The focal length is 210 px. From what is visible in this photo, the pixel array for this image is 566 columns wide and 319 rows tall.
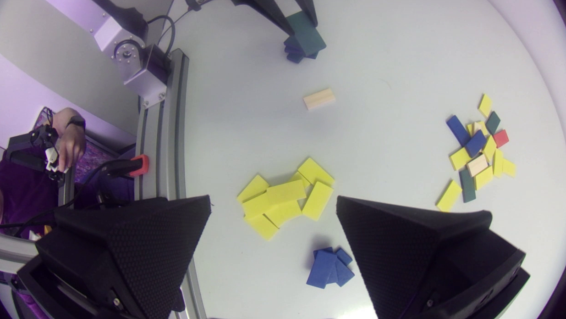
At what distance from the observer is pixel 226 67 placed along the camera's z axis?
32.5cm

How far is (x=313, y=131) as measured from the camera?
0.26m

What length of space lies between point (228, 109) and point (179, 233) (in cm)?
25.3

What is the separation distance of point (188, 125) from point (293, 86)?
177 mm

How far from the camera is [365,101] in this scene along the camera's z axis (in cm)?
25.7

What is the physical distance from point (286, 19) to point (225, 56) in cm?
22.3

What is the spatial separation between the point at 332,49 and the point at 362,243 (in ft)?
0.97

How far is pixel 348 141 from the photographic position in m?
0.25

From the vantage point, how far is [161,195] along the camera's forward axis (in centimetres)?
25.0

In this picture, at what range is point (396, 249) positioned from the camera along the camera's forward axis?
0.06 metres

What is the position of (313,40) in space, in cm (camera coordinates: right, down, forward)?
(2.8, -10.3, 16.1)

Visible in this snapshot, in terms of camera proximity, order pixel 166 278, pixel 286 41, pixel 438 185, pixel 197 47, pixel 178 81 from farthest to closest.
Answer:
pixel 197 47 > pixel 178 81 > pixel 286 41 > pixel 438 185 > pixel 166 278

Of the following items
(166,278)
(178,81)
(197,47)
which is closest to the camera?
(166,278)

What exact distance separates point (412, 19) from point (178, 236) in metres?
0.46

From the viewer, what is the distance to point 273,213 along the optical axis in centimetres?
24.0

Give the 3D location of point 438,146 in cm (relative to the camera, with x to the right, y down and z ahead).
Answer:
(20.4, -1.3, 21.9)

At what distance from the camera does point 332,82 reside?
10.79 inches

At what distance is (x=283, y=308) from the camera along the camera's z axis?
214 millimetres

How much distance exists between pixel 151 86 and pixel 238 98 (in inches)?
5.92

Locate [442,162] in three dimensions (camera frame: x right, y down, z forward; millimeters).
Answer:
(207, 7, 213)

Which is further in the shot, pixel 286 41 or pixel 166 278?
pixel 286 41

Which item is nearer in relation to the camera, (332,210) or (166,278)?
(166,278)

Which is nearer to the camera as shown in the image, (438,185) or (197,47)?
(438,185)
